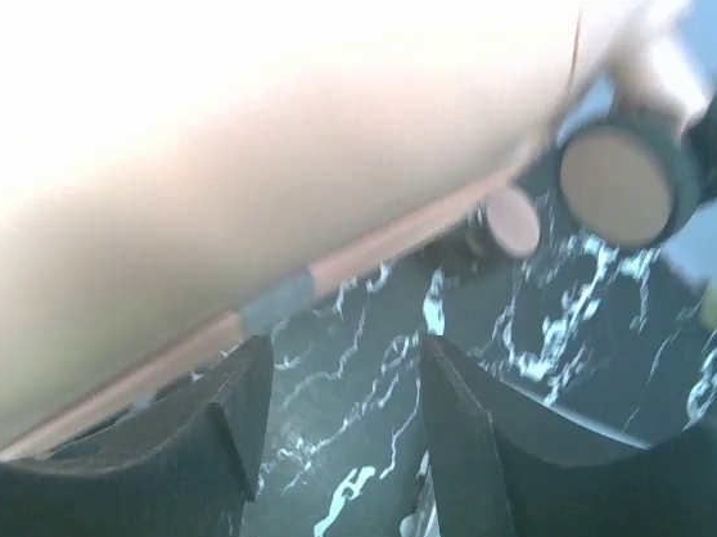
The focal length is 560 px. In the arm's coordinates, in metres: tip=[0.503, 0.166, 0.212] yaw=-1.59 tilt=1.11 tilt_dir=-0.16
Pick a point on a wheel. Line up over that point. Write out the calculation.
Wheel: at (619, 179)
Spot straight below the gripper: (253, 373)
Error right in the picture ~ 0.107 m
Error up in the picture ~ 0.063 m
Picture right, in the arm's axes = (cos(yaw), sin(yaw)) = (cos(-1.59), sin(-1.59)) = (-0.019, -1.000)
Picture up, in the arm's axes = (-sin(yaw), cos(yaw)) = (1.000, -0.019)
Move = error right * picture right + error up * picture up = 0.107 * (-0.019, -1.000) + 0.063 * (1.000, -0.019) = (0.061, -0.108) m
Goal = tip + move = (0.503, 0.166) + (0.061, -0.108) = (0.564, 0.058) m
Length of the move = sqrt(0.061**2 + (-0.108)**2) = 0.124 m
Lined up already (within 0.02 m)? 0.124 >= 0.02, so no
